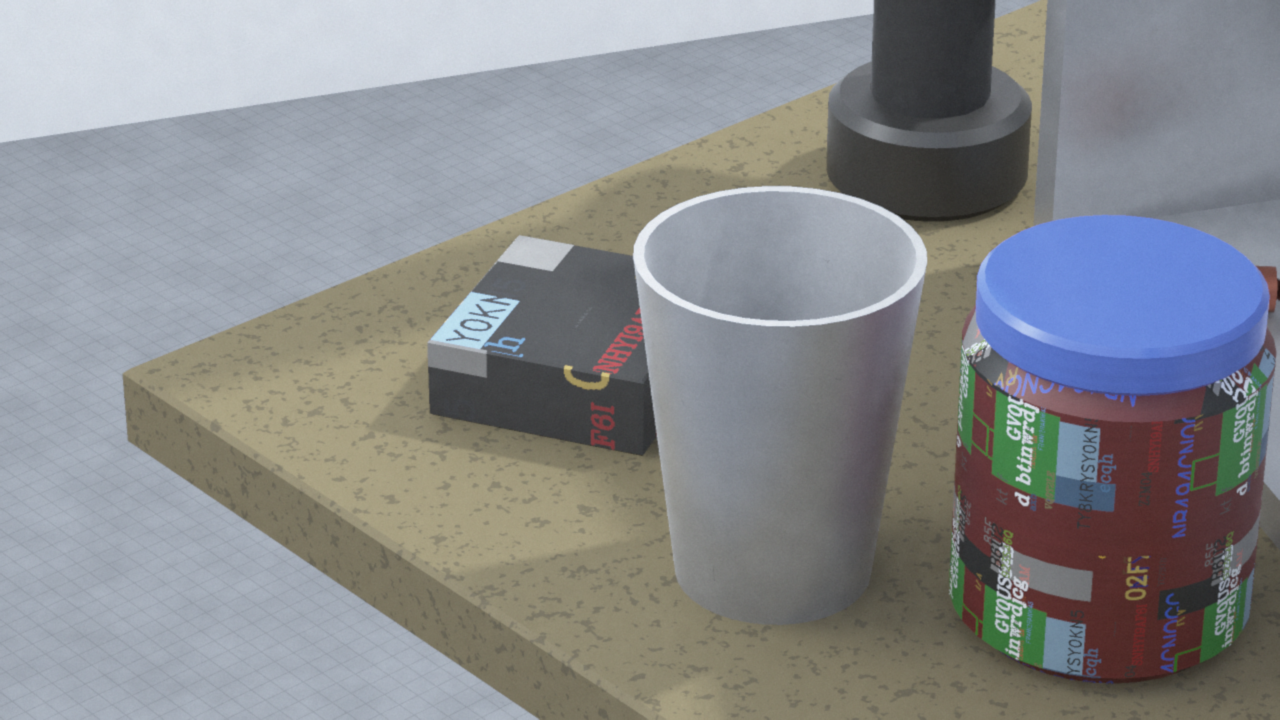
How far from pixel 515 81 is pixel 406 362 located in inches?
92.85

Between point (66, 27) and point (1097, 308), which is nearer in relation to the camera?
point (1097, 308)

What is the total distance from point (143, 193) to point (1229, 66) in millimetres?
2205

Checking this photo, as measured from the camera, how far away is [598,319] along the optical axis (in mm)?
1172

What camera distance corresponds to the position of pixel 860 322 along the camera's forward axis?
1.013 meters

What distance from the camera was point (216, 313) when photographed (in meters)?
3.148

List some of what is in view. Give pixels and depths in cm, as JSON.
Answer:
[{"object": "box", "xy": [549, 349], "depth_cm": 115.5}, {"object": "jar", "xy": [1111, 448], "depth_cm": 99.9}]

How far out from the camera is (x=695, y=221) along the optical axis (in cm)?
107.1

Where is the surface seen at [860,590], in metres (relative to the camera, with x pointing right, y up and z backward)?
(0.065, -0.068, -1.082)

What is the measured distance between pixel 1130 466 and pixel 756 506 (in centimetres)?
11.1

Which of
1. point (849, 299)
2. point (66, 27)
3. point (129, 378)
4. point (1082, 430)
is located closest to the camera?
point (1082, 430)

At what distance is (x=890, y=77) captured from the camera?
128.1 cm

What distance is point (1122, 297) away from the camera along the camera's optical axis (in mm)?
1014

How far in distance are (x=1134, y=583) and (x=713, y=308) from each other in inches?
6.06

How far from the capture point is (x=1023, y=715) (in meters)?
1.032

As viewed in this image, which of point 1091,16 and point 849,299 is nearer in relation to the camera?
point 849,299

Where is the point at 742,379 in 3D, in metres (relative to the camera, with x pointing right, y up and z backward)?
(0.029, -0.005, -1.019)

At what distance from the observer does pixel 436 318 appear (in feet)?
4.032
